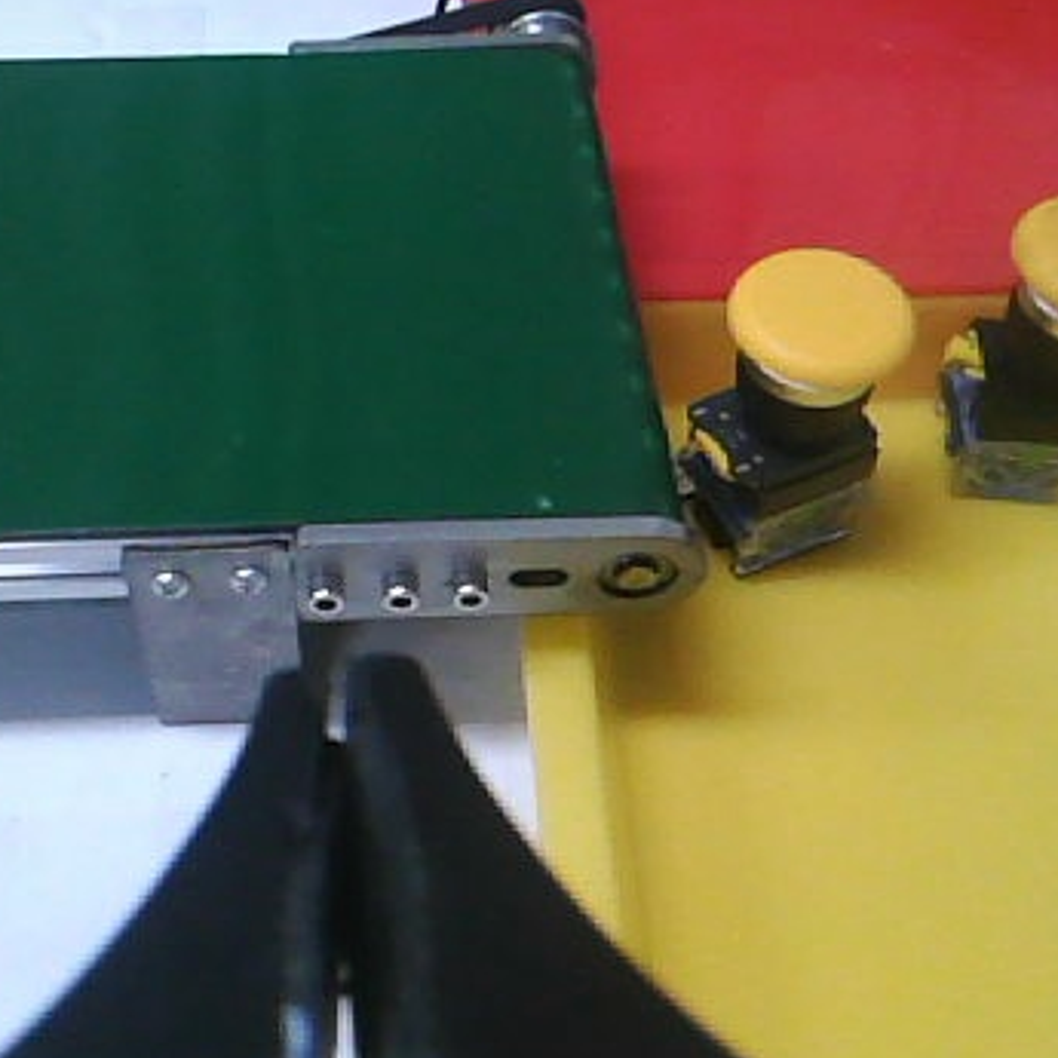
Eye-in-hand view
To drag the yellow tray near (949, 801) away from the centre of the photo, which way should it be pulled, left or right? right
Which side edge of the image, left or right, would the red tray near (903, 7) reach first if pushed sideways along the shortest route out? right
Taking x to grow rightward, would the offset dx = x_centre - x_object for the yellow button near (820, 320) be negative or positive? negative
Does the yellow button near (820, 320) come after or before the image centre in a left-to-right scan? after
